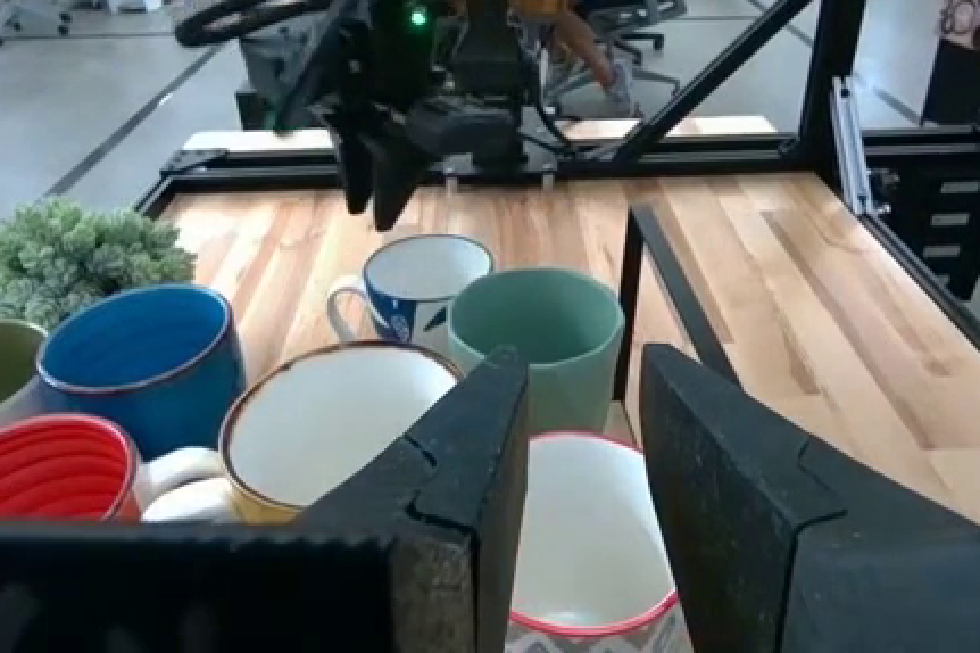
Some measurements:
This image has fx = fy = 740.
Up or down in my own frame, to aim at the white mug at column 594, row 597? Reply in plain English.
In the wrist camera frame, the gripper points at the white mug at column 594, row 597 by going down.
Side offset from my fingertips to the blue mug at column 180, row 383? Round it. Reply in plain English.
Laterally, the blue mug at column 180, row 383 lies away from the gripper tips by 17 cm left.
Does reaching the white mug at column 594, row 597 mean moving the hand left or right? Reply in plain English.
For alignment with the white mug at column 594, row 597, the direction of travel is right.
how far in front of the tool tip is the white mug at column 594, row 597, along the approach
Round it. Reply in plain English.
The approach-axis offset between the TCP and the white mug at column 594, row 597 is 11 cm.
how far do the fingers have to go forward to get to the blue mug at column 180, row 383
Round it. Reply in plain English.
For the fingertips to be even with the blue mug at column 180, row 383, the arm must advance 19 cm.
how far do I still have to push forward to be even with the teal mug at column 544, row 312
Round it. Reply in plain English.
Counting only the direction the gripper points, the teal mug at column 544, row 312 is ahead of the jaw tips by 28 cm.
